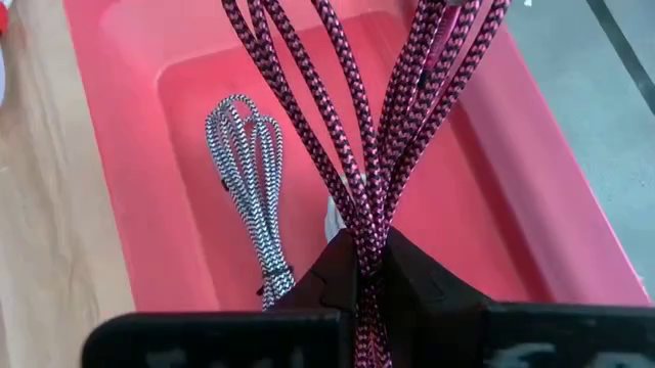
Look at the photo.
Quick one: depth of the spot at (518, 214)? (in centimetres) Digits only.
19
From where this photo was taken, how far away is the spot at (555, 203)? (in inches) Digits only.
7
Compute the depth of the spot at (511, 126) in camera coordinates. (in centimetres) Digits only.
18
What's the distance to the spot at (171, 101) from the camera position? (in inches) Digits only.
8
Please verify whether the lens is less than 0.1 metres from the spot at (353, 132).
No.
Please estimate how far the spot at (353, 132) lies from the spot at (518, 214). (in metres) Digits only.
0.11
